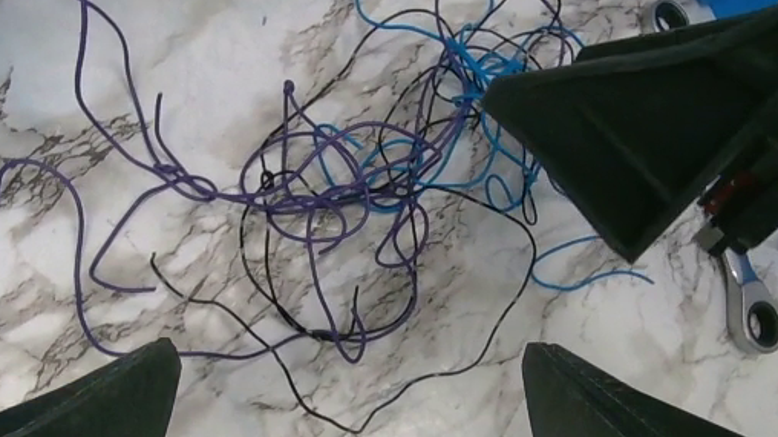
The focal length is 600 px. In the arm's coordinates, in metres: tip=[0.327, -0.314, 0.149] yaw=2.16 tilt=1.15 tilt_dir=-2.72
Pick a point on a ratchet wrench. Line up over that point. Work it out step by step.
Ratchet wrench: pixel (748, 301)
Going straight down, the gripper lands at: (267, 393)
Gap right in the picture: about 0.285 m
Gap up in the picture: about 0.058 m
Picture right, in the arm's axes = (cos(yaw), sin(yaw)) = (cos(2.16), sin(2.16)) = (-0.556, 0.831)
Picture up, in the arm's axes = (-sin(yaw), cos(yaw)) = (-0.831, -0.556)
Move = gap right * picture right + gap up * picture up = 0.285 * (-0.556, 0.831) + 0.058 * (-0.831, -0.556) = (-0.207, 0.205) m
New position = tip + move = (0.327, -0.314) + (-0.207, 0.205) = (0.120, -0.109) m
Distance to move = sqrt((-0.207)^2 + 0.205^2) = 0.291 m
Lined up to begin with (within 0.02 m)? 0.291 >= 0.02, so no
